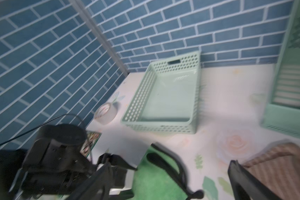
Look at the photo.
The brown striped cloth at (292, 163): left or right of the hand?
right
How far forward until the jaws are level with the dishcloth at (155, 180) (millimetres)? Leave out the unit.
135
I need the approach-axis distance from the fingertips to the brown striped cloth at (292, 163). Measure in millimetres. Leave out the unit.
90
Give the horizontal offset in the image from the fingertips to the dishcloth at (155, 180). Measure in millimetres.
33 left
